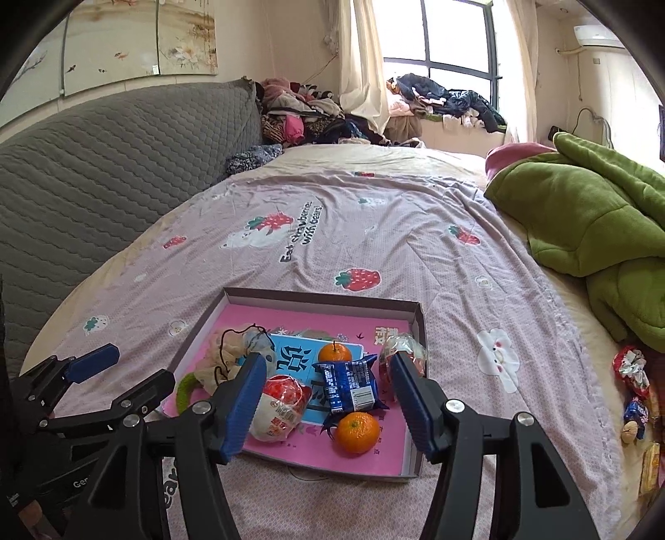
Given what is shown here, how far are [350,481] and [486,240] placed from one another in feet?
1.71

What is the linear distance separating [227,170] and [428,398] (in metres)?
1.38

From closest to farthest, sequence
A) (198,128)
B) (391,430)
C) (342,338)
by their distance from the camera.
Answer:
(391,430) → (342,338) → (198,128)

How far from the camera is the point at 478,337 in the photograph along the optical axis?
302 mm

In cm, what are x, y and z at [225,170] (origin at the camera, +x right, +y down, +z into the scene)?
(-54.8, -62.8, 115.2)

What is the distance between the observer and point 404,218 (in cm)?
55.3

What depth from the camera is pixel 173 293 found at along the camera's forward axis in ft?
1.38

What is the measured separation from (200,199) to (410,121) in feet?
7.30

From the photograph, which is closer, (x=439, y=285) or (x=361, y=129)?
(x=439, y=285)

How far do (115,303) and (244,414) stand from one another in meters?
0.53

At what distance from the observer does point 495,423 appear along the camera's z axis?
67mm

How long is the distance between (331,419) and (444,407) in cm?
19.0

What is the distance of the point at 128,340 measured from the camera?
1.088ft

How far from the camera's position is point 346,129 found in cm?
162.7

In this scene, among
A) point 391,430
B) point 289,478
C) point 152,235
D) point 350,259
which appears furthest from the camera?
point 152,235

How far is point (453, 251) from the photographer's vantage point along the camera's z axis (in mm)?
450

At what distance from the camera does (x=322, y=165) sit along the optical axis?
3.364 ft

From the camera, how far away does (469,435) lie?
61 mm

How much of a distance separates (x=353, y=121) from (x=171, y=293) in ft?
6.72

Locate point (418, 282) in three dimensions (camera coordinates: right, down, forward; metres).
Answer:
(0.145, -0.014, 0.403)

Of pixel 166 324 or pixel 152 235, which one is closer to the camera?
pixel 166 324

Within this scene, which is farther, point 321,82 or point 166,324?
point 321,82

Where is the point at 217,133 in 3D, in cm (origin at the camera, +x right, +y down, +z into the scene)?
(-58.9, -82.3, 105.1)
